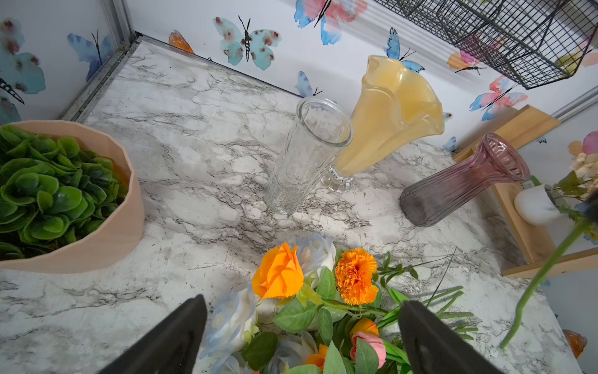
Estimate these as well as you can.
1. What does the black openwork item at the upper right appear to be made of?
Metal wire
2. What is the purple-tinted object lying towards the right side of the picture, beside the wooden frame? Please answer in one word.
Vase
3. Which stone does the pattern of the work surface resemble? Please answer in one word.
Marble
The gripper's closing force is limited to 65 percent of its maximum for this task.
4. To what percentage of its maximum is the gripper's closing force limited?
65 percent
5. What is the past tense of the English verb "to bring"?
Brought
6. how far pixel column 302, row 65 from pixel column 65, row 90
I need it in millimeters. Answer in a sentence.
Pixel column 302, row 65 and pixel column 65, row 90 sit about 485 millimeters from each other.
